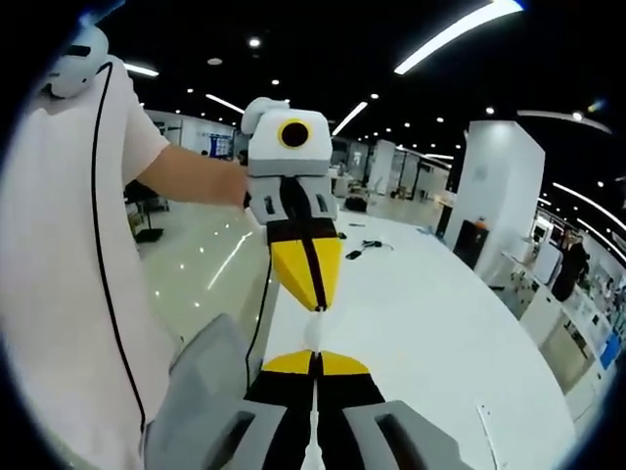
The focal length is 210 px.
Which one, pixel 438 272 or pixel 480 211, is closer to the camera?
pixel 438 272

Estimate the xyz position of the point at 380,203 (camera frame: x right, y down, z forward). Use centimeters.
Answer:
(203.5, -153.6, 599.8)

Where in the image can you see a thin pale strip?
(313,331)

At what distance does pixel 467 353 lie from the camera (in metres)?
0.491

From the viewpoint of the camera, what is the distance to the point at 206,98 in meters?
3.721

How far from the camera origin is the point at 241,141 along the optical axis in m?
6.094

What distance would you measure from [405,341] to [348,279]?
346mm

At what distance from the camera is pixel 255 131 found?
0.522 feet

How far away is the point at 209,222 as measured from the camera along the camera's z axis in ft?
12.691

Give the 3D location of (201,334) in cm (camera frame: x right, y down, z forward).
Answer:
(-20.8, 15.0, 32.2)

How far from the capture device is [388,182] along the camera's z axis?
6.502 metres

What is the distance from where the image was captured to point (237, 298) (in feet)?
6.966

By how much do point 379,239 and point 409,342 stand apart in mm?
840

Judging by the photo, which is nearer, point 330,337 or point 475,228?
point 330,337

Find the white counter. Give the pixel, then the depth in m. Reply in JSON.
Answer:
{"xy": [431, 324], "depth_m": 0.621}

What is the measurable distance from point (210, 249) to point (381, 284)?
2855 mm

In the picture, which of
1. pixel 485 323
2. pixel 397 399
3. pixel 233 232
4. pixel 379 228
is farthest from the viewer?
pixel 233 232

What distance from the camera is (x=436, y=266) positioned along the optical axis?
105.6 centimetres

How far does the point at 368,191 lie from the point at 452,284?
235.36 inches
